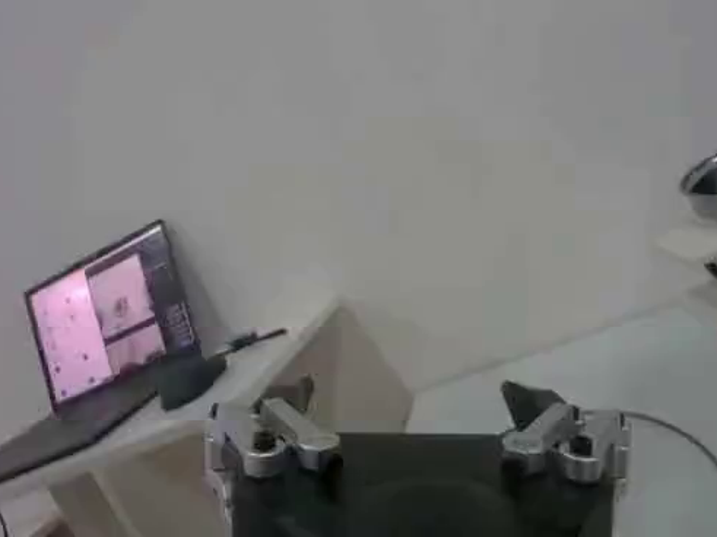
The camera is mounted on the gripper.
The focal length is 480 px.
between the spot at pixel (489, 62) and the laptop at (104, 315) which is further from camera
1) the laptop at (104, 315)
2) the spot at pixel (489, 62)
1)
